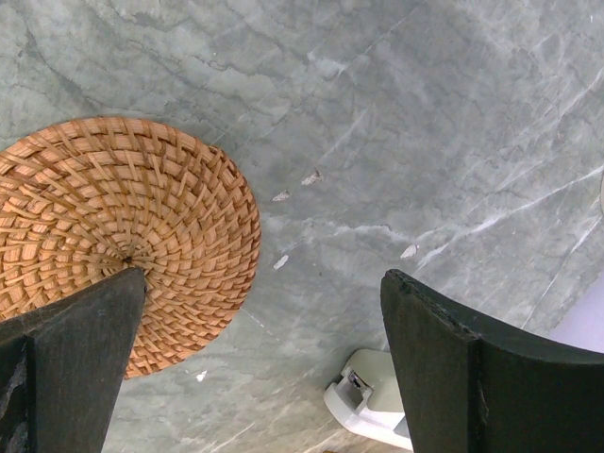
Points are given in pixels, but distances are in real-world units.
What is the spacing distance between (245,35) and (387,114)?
71mm

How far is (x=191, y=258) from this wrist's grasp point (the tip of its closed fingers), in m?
0.030

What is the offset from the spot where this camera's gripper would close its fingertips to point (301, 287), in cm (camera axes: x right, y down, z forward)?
(1.4, 1.1, 4.8)

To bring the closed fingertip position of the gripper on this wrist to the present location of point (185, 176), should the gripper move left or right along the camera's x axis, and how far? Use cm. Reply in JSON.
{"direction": "left", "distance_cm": 2.7}

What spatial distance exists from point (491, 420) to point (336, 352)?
6.26 inches

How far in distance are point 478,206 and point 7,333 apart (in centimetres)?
22.1

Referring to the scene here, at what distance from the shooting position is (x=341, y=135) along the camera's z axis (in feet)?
0.563

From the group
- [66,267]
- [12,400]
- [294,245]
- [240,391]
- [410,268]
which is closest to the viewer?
[12,400]

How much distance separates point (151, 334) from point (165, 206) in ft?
0.181

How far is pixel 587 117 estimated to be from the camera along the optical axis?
0.243m

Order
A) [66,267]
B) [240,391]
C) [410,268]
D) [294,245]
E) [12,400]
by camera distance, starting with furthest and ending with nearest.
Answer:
[410,268] > [240,391] > [294,245] > [66,267] > [12,400]

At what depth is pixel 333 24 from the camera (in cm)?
15.0

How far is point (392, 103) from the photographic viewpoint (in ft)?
0.580

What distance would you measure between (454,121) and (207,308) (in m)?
0.142

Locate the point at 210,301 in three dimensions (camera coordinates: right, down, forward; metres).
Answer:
(-0.038, 0.031, 0.169)

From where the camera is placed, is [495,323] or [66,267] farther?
[66,267]

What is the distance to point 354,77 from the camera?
6.43 inches

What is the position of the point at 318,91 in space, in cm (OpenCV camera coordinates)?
(0.6, -5.2, 15.9)

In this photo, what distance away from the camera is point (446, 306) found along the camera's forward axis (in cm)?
10.4

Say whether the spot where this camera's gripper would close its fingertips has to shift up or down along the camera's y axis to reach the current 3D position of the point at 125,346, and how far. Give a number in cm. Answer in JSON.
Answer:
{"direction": "down", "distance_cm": 2.1}

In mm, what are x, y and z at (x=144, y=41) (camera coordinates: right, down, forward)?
(-49, -58, 125)

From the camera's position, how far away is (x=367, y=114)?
174mm

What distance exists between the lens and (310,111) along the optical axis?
0.528 ft

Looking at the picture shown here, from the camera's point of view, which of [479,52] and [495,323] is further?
[479,52]

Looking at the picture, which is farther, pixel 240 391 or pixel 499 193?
pixel 499 193

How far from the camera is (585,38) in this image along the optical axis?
0.704ft

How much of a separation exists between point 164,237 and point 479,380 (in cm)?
11.2
